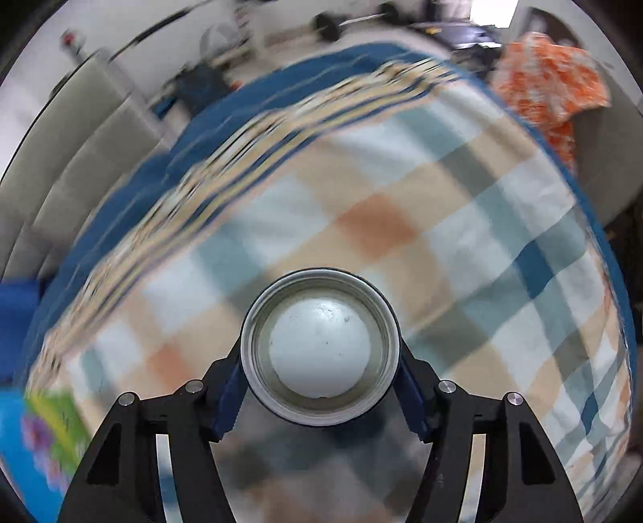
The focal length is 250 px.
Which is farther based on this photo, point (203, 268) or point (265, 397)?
point (203, 268)

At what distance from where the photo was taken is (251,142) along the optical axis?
0.480ft

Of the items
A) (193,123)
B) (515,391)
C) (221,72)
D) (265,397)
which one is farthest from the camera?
(221,72)

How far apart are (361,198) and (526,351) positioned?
0.15 metres

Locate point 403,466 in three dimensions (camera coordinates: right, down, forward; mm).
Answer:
(52, 119, 113)

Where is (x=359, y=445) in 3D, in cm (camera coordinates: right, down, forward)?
(2.3, 10.1, 11.9)

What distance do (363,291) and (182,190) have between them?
14.2cm

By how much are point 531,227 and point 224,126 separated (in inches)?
9.16

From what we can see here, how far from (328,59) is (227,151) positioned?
0.12 metres

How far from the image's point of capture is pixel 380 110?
138 mm

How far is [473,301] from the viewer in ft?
0.41

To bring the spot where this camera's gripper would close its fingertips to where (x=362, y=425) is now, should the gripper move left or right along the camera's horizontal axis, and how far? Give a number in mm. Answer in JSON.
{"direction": "right", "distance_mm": 23}

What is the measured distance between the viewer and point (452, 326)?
12.6 cm

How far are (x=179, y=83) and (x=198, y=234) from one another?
1.67 metres

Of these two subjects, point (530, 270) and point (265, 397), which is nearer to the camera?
point (265, 397)

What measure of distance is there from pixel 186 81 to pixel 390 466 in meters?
1.82

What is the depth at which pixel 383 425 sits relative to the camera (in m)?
0.12

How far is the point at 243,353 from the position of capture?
9.0cm

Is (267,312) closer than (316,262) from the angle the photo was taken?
Yes

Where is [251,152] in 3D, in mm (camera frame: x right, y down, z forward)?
(-45, -80, 146)

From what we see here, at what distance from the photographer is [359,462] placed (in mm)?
116

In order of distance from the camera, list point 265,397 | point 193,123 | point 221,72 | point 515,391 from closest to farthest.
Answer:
point 265,397, point 515,391, point 193,123, point 221,72

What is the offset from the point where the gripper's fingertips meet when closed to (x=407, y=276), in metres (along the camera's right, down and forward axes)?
(0.048, -0.035, 0.003)

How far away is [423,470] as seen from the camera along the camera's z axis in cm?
11.0

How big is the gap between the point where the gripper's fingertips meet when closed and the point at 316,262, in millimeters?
44

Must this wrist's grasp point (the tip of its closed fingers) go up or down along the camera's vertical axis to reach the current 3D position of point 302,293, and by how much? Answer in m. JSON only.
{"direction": "up", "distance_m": 0.029}

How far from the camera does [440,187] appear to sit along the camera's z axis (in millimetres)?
132
